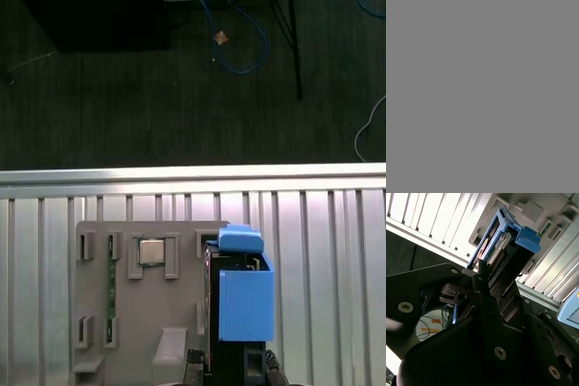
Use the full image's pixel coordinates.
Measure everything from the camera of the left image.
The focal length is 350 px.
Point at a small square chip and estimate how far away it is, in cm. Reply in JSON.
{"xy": [152, 250], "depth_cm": 45.2}
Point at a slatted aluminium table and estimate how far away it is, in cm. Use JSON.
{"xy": [370, 290], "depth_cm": 47.7}
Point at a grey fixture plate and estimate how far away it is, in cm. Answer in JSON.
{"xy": [128, 309], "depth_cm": 45.6}
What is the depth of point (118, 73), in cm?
129.5
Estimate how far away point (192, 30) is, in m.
1.317
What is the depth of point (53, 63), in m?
1.289
